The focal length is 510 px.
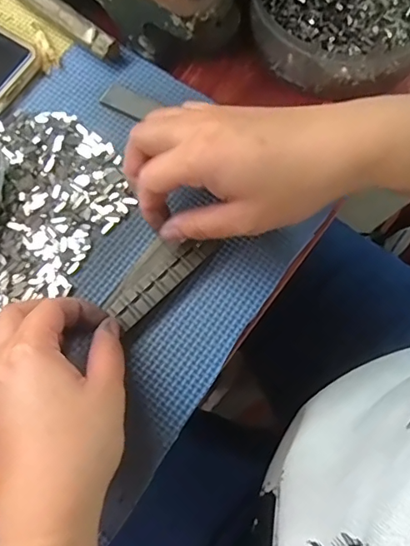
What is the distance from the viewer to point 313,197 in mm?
265

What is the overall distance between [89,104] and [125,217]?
0.312ft

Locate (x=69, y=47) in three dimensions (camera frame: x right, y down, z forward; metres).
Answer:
(-0.104, -0.173, 0.387)

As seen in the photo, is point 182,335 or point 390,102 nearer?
point 390,102

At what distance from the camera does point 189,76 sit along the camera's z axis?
1.296 ft

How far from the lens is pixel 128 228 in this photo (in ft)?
1.126

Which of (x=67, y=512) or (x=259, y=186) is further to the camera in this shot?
(x=259, y=186)

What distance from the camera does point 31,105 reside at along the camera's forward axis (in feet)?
1.213

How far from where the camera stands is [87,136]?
360mm

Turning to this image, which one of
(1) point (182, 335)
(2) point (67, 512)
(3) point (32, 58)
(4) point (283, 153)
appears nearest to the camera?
(2) point (67, 512)

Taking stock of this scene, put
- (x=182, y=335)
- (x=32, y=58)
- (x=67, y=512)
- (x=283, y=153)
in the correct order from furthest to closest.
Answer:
(x=32, y=58) → (x=182, y=335) → (x=283, y=153) → (x=67, y=512)

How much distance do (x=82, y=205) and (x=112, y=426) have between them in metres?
0.156

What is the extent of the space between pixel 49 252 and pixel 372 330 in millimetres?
281

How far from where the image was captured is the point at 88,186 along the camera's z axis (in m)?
0.342

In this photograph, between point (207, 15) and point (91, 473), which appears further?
point (207, 15)

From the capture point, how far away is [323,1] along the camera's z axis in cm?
38.5

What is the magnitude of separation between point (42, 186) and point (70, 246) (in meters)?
0.045

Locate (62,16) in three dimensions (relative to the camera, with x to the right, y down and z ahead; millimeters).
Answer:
(-106, -190, 374)

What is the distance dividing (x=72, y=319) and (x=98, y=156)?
12.6 cm

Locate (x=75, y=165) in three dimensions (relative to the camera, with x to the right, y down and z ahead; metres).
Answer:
(-0.089, -0.074, 0.344)

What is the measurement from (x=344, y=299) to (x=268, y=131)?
0.239 meters

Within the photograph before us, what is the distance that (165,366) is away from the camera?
0.313 m

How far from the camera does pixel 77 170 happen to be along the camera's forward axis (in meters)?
0.343
